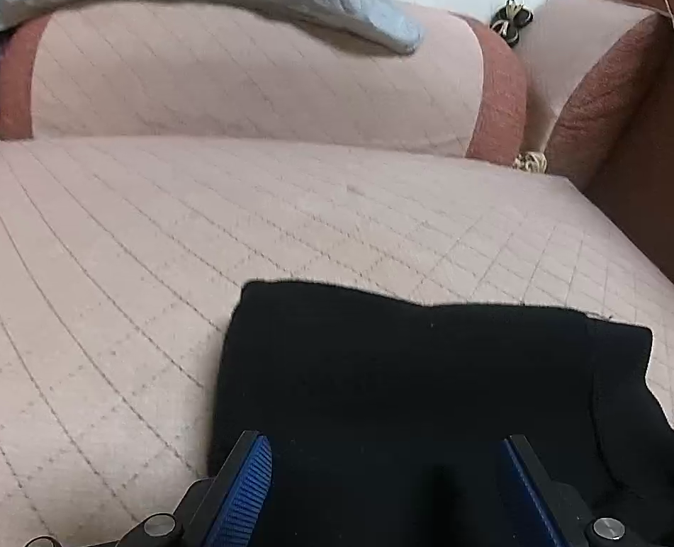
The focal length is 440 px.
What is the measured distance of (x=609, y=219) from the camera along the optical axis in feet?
1.793

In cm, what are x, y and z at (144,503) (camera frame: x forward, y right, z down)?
(14.4, -7.9, 8.7)

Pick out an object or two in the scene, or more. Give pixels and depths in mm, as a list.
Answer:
- pink quilted sofa seat (69,300): 232 mm
- black pants (409,442): 142 mm

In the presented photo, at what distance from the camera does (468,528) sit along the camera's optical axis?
0.117 metres

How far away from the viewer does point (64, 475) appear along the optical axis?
14.4 cm

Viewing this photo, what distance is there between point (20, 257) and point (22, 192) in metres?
0.122

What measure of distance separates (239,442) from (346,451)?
4.6 cm

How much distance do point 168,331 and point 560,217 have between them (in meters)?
0.435

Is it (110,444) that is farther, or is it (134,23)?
(134,23)

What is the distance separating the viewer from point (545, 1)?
2.356 feet

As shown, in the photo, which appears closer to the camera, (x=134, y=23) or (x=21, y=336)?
(x=21, y=336)

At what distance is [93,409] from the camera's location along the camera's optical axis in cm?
17.6

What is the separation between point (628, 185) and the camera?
0.561 m

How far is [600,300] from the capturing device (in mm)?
329

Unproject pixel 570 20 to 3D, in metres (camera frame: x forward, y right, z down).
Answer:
(0.604, 0.392, -0.474)

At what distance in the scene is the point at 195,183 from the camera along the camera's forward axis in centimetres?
37.1

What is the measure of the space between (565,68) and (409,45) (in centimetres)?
27.6

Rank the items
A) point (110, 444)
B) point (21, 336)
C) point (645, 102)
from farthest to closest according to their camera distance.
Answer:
point (645, 102) → point (21, 336) → point (110, 444)
